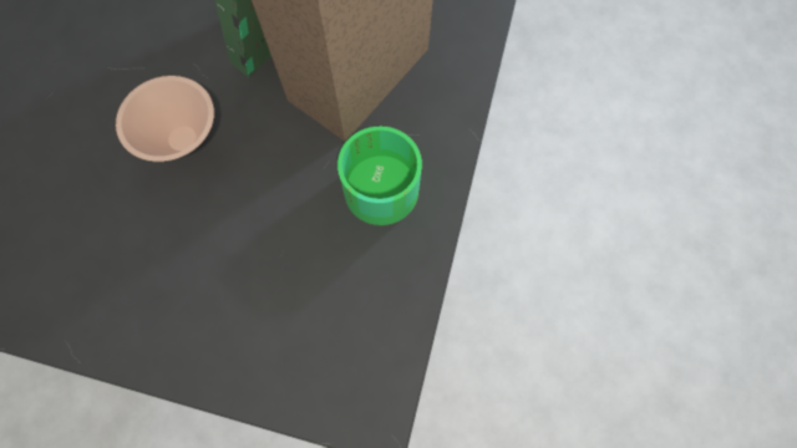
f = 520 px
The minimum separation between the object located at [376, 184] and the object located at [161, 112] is 0.118 m.
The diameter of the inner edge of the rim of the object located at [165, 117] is 0.075 m.
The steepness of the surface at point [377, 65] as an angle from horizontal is 90 degrees.
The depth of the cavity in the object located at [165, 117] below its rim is 0.039 m.
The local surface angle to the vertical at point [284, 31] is 0 degrees.
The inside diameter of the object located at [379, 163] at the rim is 0.062 m.
